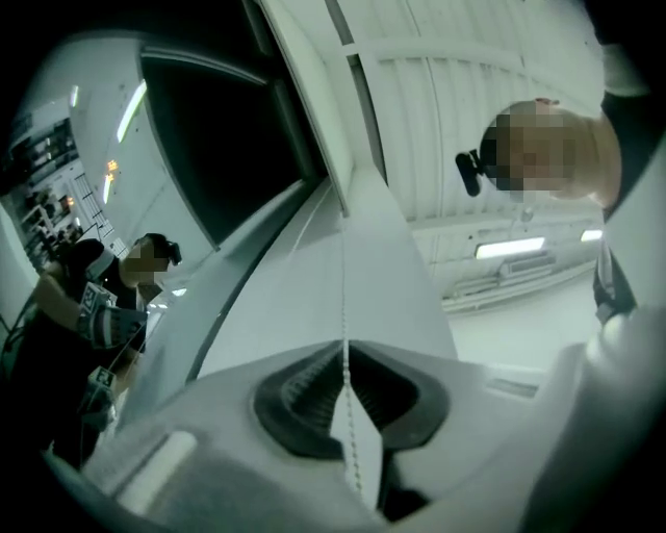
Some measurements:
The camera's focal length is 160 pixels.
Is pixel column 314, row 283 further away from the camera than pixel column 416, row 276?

Yes

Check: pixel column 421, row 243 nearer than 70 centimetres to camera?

No

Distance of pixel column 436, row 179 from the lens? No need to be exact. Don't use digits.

One hundred twenty-two centimetres

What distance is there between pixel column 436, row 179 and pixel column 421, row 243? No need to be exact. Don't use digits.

Seventy-three centimetres

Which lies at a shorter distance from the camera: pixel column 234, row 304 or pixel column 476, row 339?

Pixel column 234, row 304

